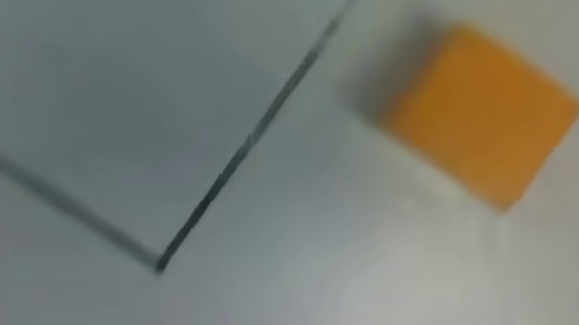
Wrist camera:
Input: Let's figure out how wide the orange block @ 484,116 is. [millimeters] Just the number.
Output: 43
Input: how far away is the orange block @ 484,116 from the camera in this shot
[millimeters] Just the number.
Output: 301
